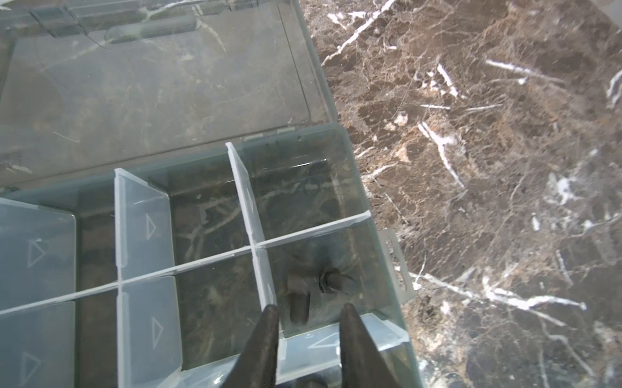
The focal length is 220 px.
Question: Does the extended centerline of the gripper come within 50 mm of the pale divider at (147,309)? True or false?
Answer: false

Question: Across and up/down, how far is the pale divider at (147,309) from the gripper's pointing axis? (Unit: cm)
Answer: It's 9.6 cm to the left and 3.0 cm down in the gripper's frame.

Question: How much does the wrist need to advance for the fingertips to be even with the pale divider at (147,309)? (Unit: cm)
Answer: Something like 2.8 cm.

